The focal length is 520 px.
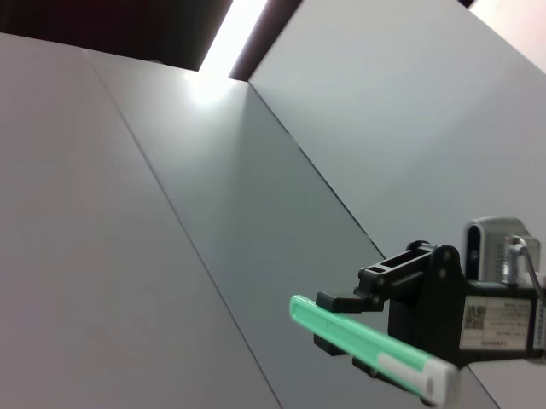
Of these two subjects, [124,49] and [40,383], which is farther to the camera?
[124,49]

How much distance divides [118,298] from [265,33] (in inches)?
81.86

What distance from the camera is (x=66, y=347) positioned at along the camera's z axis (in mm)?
513

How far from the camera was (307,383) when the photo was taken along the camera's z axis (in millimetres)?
643

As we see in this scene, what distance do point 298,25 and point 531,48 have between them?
1.244m

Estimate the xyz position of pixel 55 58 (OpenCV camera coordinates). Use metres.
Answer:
(-0.343, -0.242, 0.852)

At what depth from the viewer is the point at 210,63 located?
2.495m

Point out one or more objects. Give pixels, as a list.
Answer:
- green-and-white stick (366,345)

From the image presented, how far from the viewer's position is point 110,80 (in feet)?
2.932

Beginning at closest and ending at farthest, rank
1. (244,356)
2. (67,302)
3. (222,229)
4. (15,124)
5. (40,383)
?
(40,383)
(67,302)
(244,356)
(15,124)
(222,229)

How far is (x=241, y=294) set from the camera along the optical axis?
693 millimetres

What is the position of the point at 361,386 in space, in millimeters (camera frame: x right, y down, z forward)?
(124, 238, 691)

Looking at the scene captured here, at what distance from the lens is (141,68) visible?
98.2cm

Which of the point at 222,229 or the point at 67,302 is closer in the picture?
the point at 67,302

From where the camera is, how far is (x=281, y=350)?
0.660 m

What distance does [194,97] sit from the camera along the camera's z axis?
1.017m

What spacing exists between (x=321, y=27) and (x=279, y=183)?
0.355m

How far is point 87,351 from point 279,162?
58.2 centimetres
